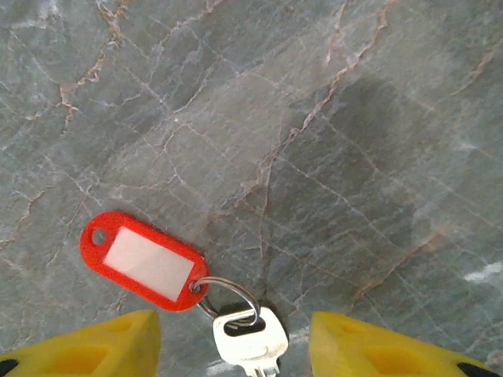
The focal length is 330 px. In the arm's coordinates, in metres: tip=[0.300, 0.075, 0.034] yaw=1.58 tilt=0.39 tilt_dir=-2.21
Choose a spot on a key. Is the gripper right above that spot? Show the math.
Key: pixel (250, 340)
Where the gripper would land: (253, 295)
Error right in the image: about 0.000 m
Error up in the image: about -0.016 m
Image right, in the arm's axes = (cos(yaw), sin(yaw)) = (cos(1.58), sin(1.58)) = (-0.009, 1.000)
Image up, in the arm's axes = (-sin(yaw), cos(yaw)) = (-1.000, -0.009)
Move = error right * image right + error up * image up = 0.000 * (-0.009, 1.000) + (-0.016) * (-1.000, -0.009) = (0.016, 0.000) m
Goal = tip + move = (0.300, 0.075) + (0.016, 0.000) = (0.316, 0.075) m
Distance to move = sqrt(0.016^2 + 0.000^2) = 0.016 m
Lined up (within 0.02 m)? 0.016 < 0.02, so yes
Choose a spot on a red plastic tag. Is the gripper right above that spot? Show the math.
Red plastic tag: pixel (142, 262)
Where the gripper would land: (253, 295)
Error right in the image: about -0.038 m
Error up in the image: about 0.009 m
Image right, in the arm's axes = (cos(yaw), sin(yaw)) = (cos(1.58), sin(1.58)) = (-0.009, 1.000)
Image up, in the arm's axes = (-sin(yaw), cos(yaw)) = (-1.000, -0.009)
Move = error right * image right + error up * image up = -0.038 * (-0.009, 1.000) + 0.009 * (-1.000, -0.009) = (-0.009, -0.038) m
Goal = tip + move = (0.300, 0.075) + (-0.009, -0.038) = (0.291, 0.037) m
Distance to move = sqrt((-0.009)^2 + (-0.038)^2) = 0.039 m
Lined up (within 0.02 m)? 0.039 >= 0.02, so no
